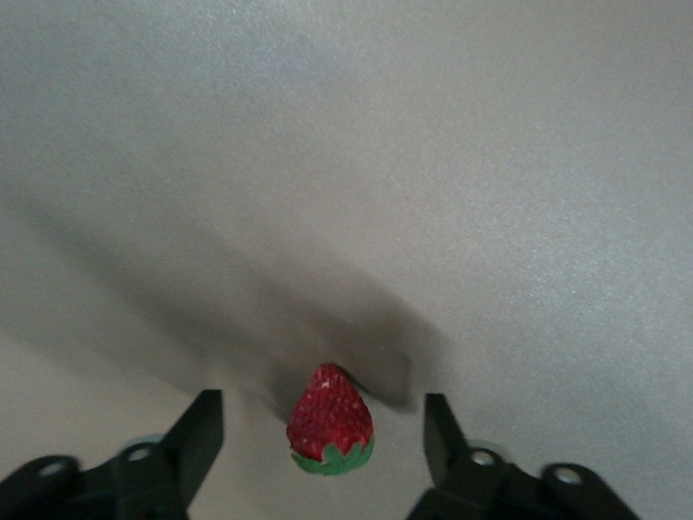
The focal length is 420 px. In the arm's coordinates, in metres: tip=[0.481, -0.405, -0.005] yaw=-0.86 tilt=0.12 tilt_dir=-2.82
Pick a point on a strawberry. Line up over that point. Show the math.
Strawberry: at (330, 433)
Where the gripper would land: (323, 423)
Gap right in the image ≈ 0.006 m
Gap up in the image ≈ 0.013 m (as if seen from straight overhead; perspective puts the point's pixel below the landing spot)
Image right, in the arm's axes = (cos(yaw), sin(yaw)) = (cos(-0.86), sin(-0.86)) = (0.652, -0.758)
Image up, in the arm's axes = (-sin(yaw), cos(yaw)) = (0.758, 0.652)
Move = gap right × image right + gap up × image up = 0.006 × (0.652, -0.758) + 0.013 × (0.758, 0.652) = (0.014, 0.004) m
New position = tip + move = (0.481, -0.405) + (0.014, 0.004) = (0.495, -0.401) m
Distance to move = √(0.014² + 0.004²) = 0.015 m
Lined up before the move (within 0.02 m)? 0.015 < 0.02, so yes
